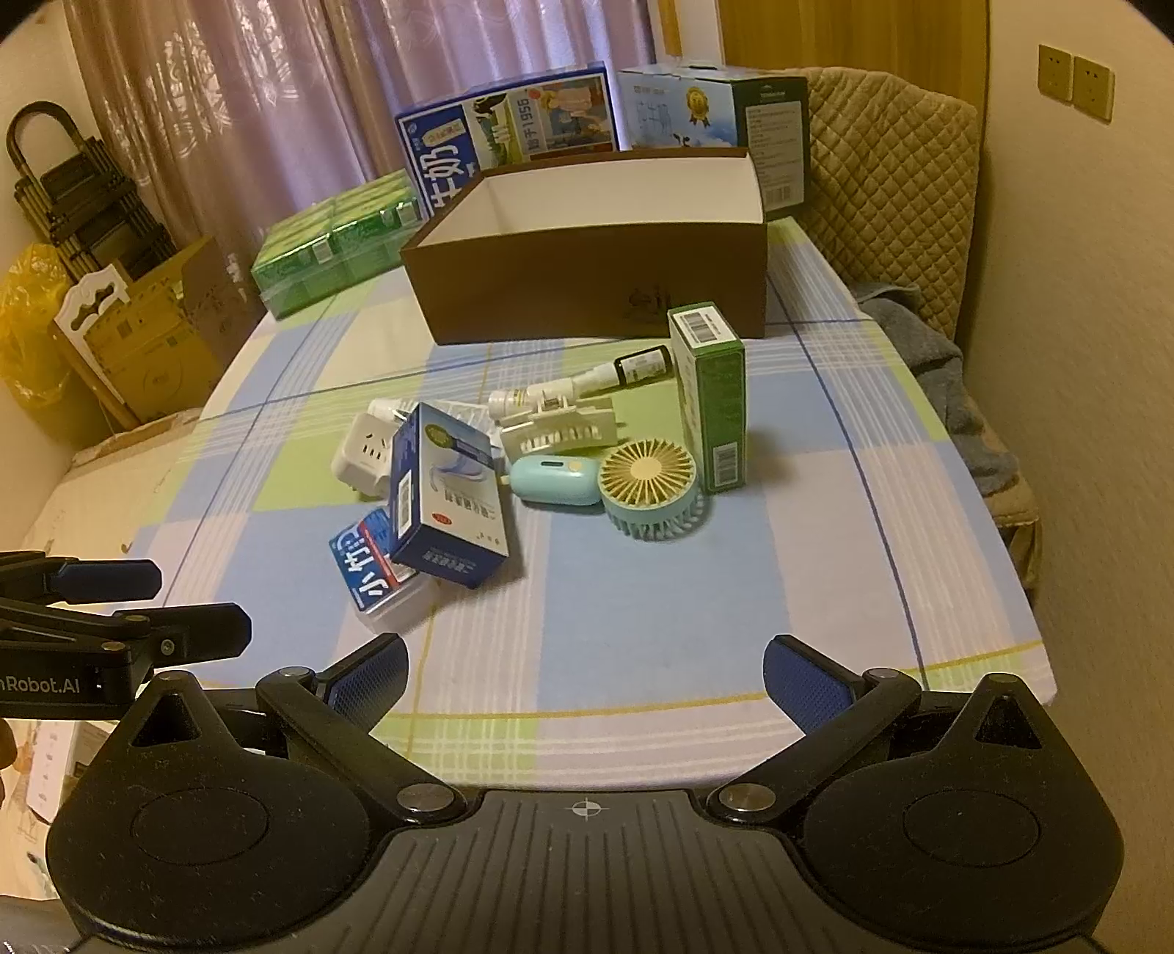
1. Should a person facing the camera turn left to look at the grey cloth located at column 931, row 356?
yes
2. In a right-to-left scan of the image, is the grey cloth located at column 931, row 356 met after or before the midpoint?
before
